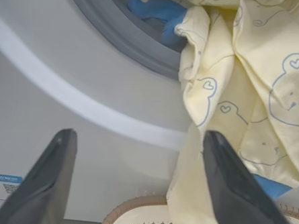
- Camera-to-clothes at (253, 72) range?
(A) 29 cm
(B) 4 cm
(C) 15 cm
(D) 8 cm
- A
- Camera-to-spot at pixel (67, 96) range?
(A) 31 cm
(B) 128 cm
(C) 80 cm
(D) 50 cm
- A
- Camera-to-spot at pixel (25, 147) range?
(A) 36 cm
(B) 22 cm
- A
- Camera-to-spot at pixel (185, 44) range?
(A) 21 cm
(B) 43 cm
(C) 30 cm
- C
